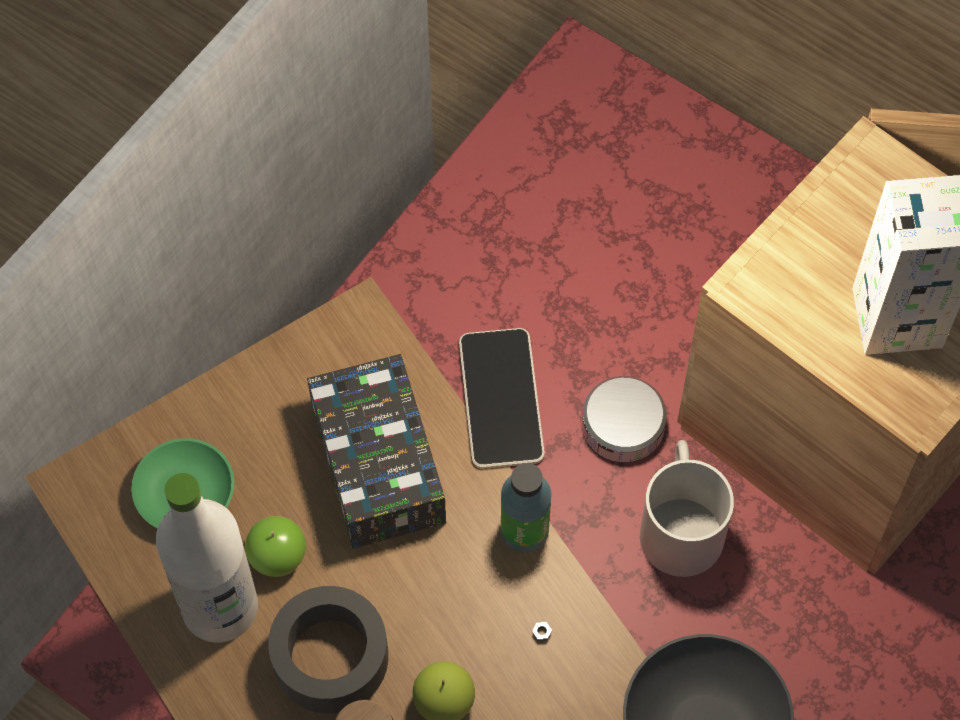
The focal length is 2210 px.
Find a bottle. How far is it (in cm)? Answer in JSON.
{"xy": [205, 563], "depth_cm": 199.7}
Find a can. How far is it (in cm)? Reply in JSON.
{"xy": [624, 419], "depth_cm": 224.1}
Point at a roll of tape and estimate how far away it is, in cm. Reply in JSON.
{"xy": [313, 613], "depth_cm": 215.4}
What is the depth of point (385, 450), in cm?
218.7
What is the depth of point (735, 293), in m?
2.007
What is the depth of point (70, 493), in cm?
224.3
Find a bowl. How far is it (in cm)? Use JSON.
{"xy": [176, 461], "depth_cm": 225.1}
